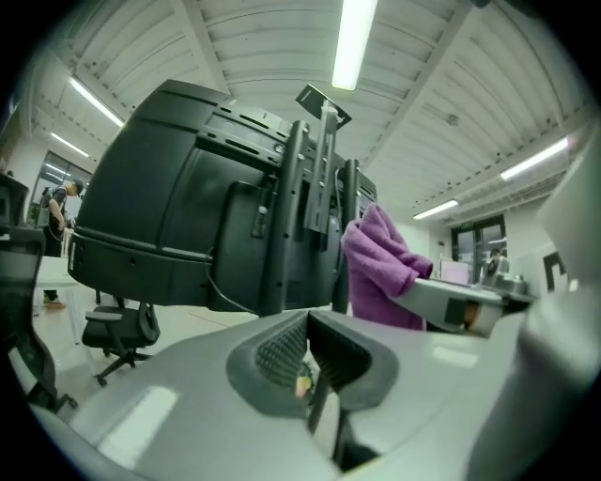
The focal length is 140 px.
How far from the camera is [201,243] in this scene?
277mm

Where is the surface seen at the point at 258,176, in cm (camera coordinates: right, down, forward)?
(-12.1, -17.7, 36.3)

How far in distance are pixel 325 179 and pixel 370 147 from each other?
2.062 metres

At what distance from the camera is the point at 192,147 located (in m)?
0.267

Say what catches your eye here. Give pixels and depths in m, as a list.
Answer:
- cloth (379, 268): 0.112 m

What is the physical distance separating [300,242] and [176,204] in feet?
1.060

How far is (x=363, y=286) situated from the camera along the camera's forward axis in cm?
13.0

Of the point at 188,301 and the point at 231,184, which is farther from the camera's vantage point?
the point at 231,184

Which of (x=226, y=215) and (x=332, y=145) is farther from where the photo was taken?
(x=332, y=145)

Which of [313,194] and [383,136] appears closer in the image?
[313,194]

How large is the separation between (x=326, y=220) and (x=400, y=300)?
0.303 meters

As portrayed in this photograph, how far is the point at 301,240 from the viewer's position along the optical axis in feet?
1.311

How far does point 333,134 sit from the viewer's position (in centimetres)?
43.2

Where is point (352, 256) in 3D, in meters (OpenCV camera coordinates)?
(0.049, 0.016, 0.135)

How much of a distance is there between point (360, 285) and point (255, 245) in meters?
0.257

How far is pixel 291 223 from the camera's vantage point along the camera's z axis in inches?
10.71

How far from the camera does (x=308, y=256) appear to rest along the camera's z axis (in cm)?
41.6

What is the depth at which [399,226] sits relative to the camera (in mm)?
3311
